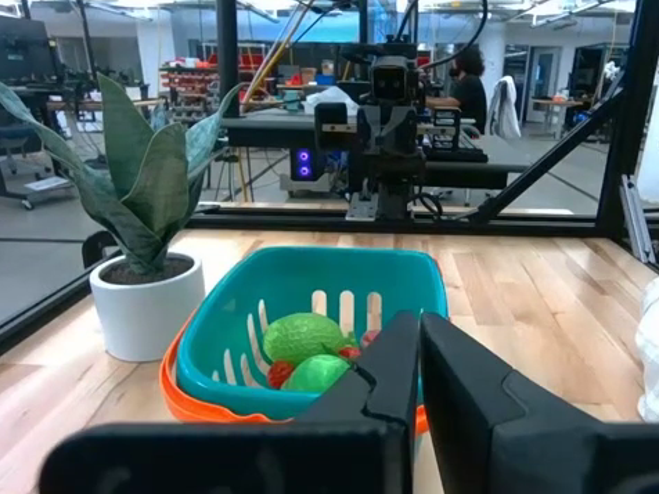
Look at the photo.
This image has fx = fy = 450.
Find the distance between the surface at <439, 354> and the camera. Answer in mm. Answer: around 80 mm
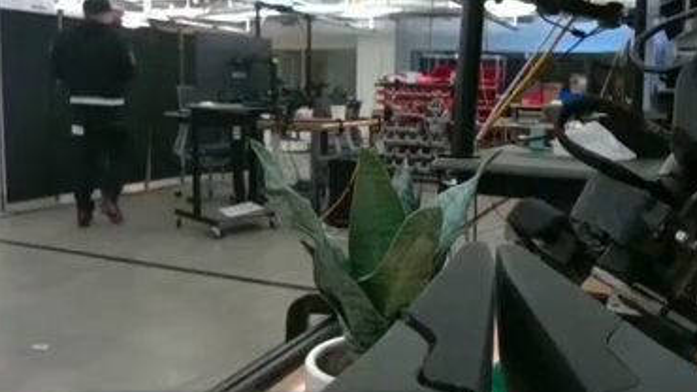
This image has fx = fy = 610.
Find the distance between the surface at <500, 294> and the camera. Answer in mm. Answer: around 88 mm
